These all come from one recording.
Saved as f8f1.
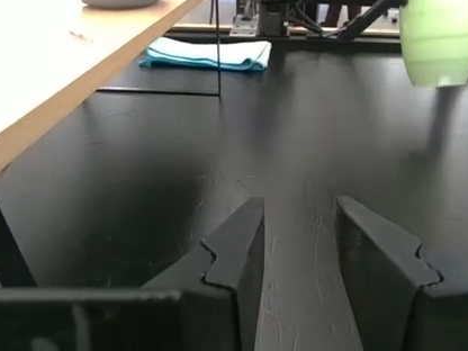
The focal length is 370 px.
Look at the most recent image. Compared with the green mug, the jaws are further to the left in the image.
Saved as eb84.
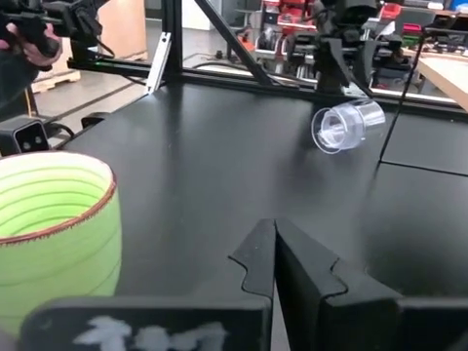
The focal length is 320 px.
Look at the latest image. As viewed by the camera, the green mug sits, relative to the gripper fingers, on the left.
